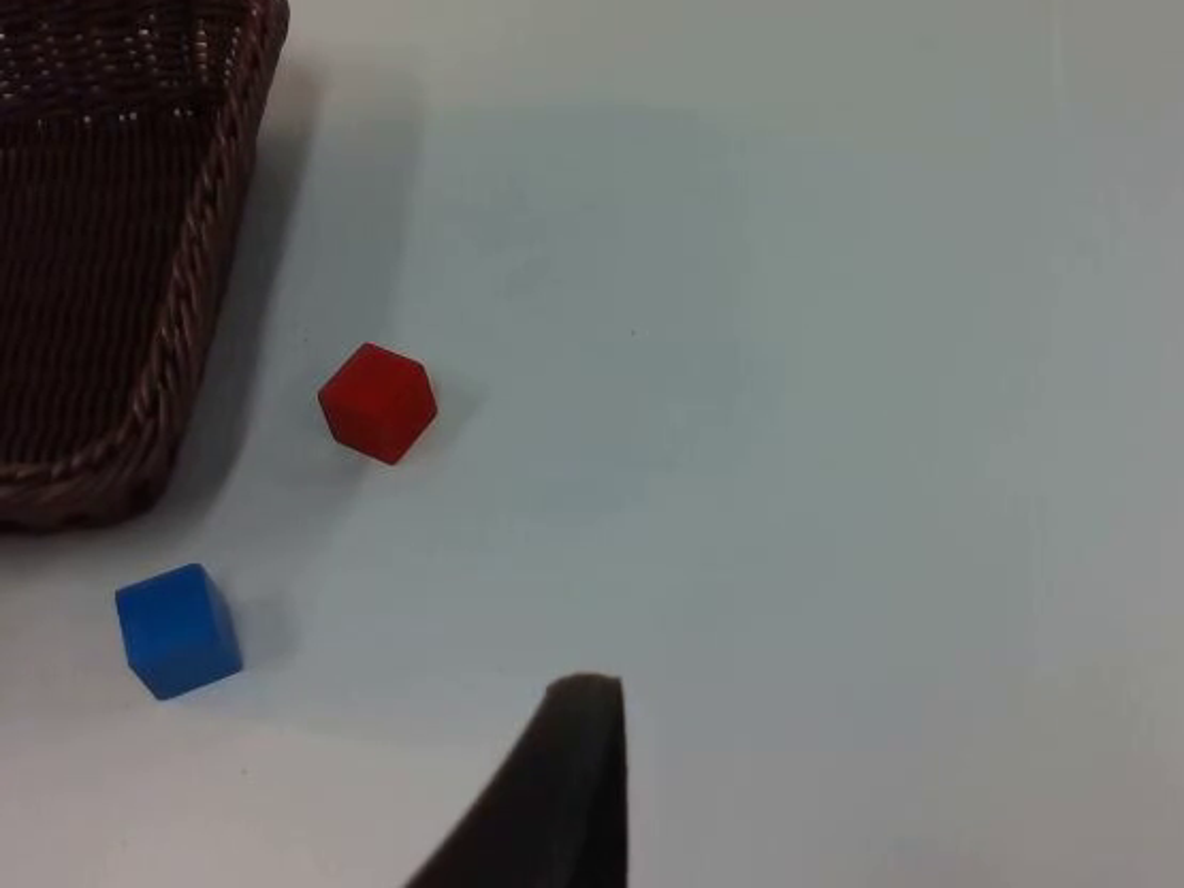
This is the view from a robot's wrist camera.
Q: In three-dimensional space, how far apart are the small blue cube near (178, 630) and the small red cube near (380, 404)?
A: Approximately 4.2 in
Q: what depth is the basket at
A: Approximately 19.3 in
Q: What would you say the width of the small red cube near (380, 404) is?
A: Approximately 1.5 in
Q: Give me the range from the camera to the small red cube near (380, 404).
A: Approximately 18.8 in
